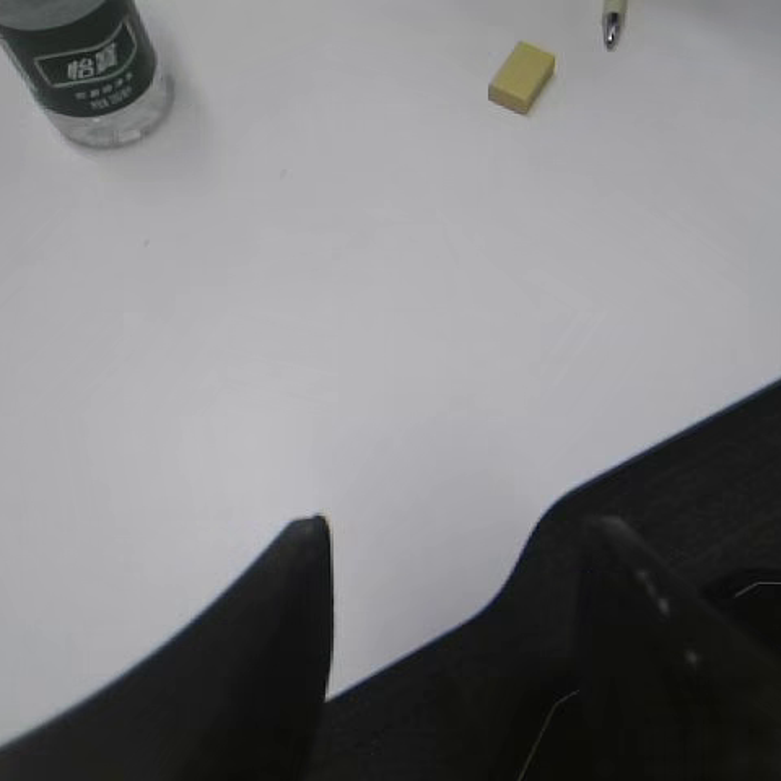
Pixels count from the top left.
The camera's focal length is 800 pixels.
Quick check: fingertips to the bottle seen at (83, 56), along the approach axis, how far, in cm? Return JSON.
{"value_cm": 24.4}
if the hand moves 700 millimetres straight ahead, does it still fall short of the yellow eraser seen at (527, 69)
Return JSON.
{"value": false}
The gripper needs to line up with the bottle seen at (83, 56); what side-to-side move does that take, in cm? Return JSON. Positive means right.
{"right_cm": -14.5}
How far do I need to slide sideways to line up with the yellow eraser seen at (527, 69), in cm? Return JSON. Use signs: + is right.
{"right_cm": 3.9}
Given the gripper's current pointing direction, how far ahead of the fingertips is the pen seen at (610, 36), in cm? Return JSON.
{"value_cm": 34.1}
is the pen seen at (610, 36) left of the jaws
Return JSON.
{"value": false}
